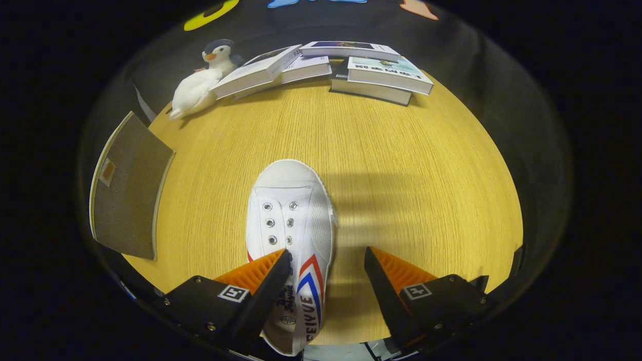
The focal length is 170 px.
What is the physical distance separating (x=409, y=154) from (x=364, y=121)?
0.311 ft

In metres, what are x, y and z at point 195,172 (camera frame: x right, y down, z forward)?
(-0.234, -0.021, 0.248)

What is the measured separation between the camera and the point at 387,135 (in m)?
0.240

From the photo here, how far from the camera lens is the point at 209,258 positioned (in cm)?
17.8

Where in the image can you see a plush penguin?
[203,81]

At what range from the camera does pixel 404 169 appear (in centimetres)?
21.2

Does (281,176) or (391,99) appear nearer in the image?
(281,176)

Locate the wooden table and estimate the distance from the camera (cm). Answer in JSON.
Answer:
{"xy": [402, 164], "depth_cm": 21.5}

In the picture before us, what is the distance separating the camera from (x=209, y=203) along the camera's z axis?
0.216 m

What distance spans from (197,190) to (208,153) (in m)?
0.086

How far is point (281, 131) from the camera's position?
262 mm

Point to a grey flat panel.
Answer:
[129, 191]

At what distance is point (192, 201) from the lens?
0.221m

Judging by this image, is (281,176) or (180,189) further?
(180,189)

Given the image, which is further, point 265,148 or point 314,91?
point 314,91

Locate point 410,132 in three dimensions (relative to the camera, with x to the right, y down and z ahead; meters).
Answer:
(0.147, -0.093, 0.241)

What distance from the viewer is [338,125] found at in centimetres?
25.6

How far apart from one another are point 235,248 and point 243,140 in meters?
0.200

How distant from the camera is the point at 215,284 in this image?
6.5cm

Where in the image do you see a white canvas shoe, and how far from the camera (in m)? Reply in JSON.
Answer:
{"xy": [291, 237], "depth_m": 0.134}

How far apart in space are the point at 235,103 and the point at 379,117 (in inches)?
12.68
